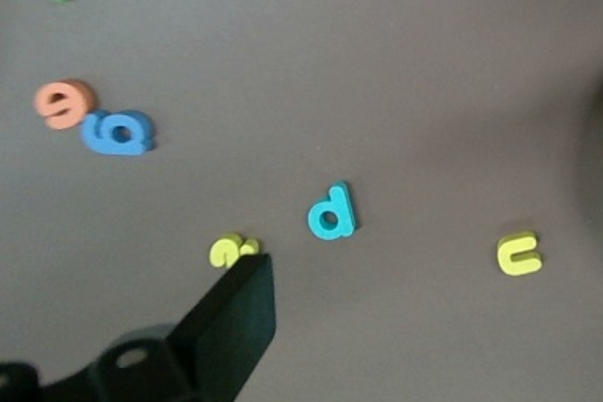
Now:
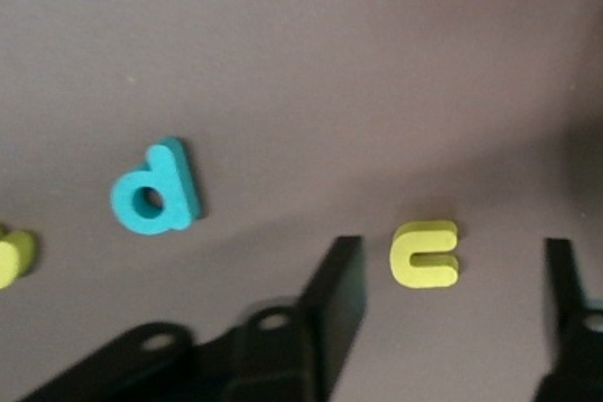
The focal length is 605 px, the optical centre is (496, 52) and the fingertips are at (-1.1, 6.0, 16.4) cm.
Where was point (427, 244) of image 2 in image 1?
[518, 247]
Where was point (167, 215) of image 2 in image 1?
[339, 228]
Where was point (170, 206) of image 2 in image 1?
[341, 222]
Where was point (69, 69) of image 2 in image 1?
[283, 141]
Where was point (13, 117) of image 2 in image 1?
[250, 170]
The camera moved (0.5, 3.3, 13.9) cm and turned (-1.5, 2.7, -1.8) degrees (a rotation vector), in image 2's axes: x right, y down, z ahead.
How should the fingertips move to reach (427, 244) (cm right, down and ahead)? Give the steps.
In image 1: (518, 247)
Lens distortion: too large to triangulate
Depth by eye ≈ 21.4 cm
Right of the camera = (x − centre x) × depth / focal length = (427 − 496) × 21.4 / 605 = -2.4 cm
Down from the camera = (y − centre y) × depth / focal length = (244 − 52) × 21.4 / 605 = 6.8 cm
From the fingertips = (right, down, depth) − fingertips = (-2.4, 6.8, 21.4) − (-1.1, 6.0, 16.4) = (-1.3, 0.8, 5.0) cm
Between the fingers? no
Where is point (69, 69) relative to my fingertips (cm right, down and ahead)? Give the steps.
In image 1: (283, 141)
Lens distortion: small
Without the rotation = (283, 141) rotated by (1.5, -2.7, 1.8) degrees = (249, 119)
Shift in x = 249 − 69 = 180 px
Pixels from centre = 249 − 496 = -247 px
Depth = (focal length × move right − pixels from centre × move ahead) / shift = (605 × 0.5 − (-247) × 13.9) / 180 = (302.5 − (-3433.3)) / 180 = 3735.8 / 180 = 20.8 cm
Right of the camera ≈ -14.9 cm
Down from the camera ≈ 0.6 cm
From the fingertips = (right, down, depth) − fingertips = (-14.9, 0.6, 20.8) − (-1.1, 6.0, 16.4) = (-13.8, -5.4, 4.4) cm
Between the fingers? no
